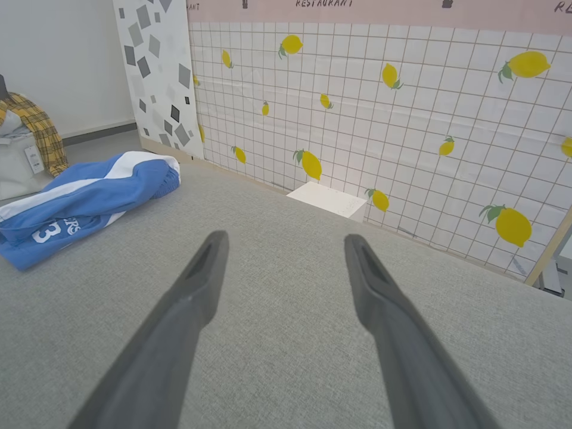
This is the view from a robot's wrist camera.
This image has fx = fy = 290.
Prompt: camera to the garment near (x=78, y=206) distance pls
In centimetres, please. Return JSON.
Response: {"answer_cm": 35.0}

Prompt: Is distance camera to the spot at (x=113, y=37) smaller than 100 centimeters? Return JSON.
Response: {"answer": false}

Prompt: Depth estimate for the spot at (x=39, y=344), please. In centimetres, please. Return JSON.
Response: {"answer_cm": 23.5}

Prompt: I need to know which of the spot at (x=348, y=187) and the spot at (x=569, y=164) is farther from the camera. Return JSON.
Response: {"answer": "spot at (x=348, y=187)"}

